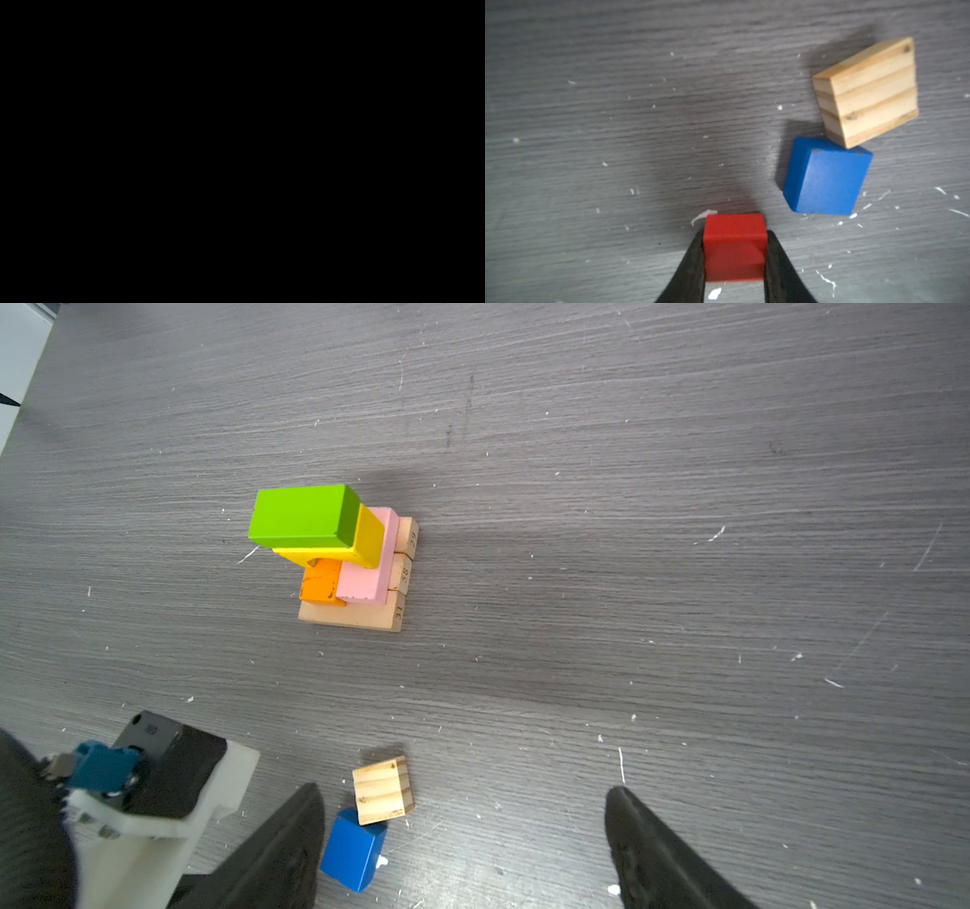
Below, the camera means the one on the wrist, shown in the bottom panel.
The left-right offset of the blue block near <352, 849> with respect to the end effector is 63 mm to the left.
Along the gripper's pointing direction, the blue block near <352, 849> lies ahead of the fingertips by 56 mm.
